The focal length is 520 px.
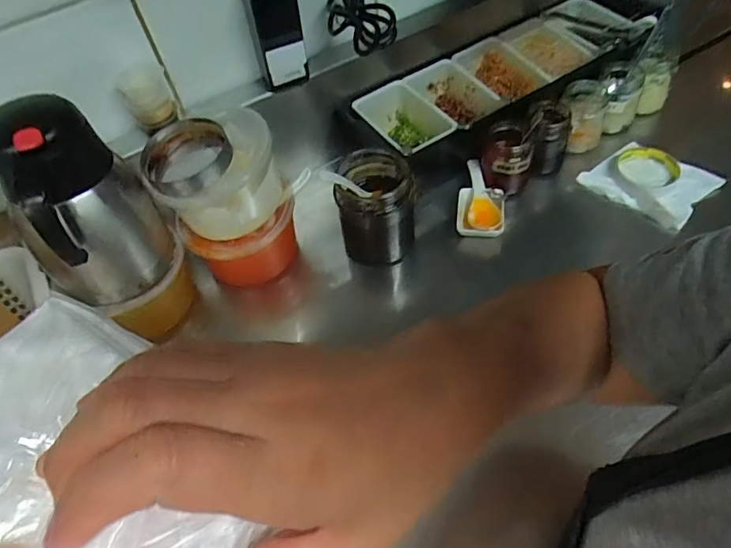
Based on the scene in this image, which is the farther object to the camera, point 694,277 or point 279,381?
point 694,277

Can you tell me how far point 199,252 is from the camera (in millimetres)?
617

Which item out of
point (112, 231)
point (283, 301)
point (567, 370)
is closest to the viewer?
point (567, 370)

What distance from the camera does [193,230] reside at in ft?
1.992

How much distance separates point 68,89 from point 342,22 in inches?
12.76

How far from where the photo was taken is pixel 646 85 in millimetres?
738

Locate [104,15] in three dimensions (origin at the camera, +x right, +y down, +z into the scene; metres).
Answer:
(-0.275, -0.273, 0.546)

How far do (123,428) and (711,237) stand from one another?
31.3 cm

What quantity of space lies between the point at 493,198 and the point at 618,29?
31.3 centimetres

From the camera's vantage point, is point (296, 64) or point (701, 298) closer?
point (701, 298)

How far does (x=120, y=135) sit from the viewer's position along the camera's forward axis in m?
0.646

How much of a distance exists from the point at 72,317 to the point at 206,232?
0.402 m

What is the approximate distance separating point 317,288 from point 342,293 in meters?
0.040

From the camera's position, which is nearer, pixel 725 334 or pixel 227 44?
pixel 725 334

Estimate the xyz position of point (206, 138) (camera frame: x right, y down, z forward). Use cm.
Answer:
(-18.3, -15.6, 59.2)

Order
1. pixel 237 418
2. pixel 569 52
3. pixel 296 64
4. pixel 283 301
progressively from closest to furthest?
pixel 237 418
pixel 296 64
pixel 283 301
pixel 569 52

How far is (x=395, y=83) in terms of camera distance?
29.38 inches

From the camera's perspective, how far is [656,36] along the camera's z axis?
28.27 inches

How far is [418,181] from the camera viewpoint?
747 mm

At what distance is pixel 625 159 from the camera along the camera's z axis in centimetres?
73.1

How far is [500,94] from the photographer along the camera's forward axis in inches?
31.01

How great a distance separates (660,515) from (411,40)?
2.187ft

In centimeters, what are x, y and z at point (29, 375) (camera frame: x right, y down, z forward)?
(-13.1, 4.0, 20.1)
